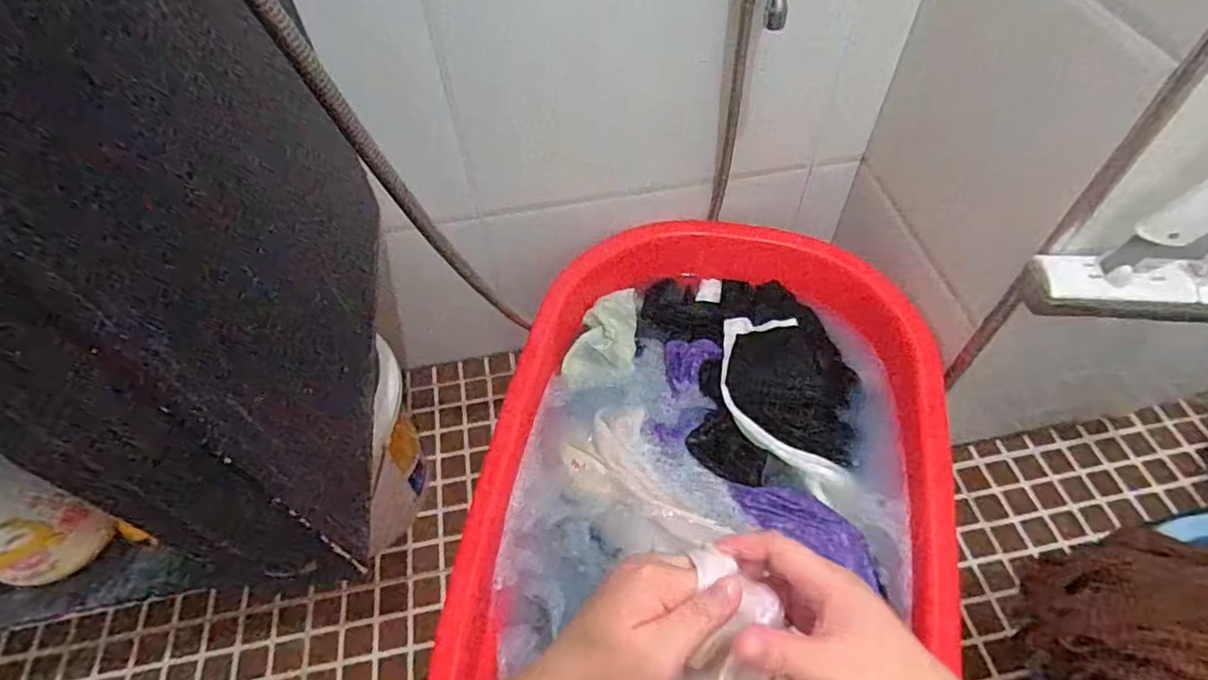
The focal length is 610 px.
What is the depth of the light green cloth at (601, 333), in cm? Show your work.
Opposite edges: (601, 296), (601, 383)
Physical size ≈ 11.5 cm
Size in pixels = 383 − 296 = 87 px
Distance from the camera = focal length × physical size ÷ size in pixels = 610 × 11.5 ÷ 87 = 80.6 cm
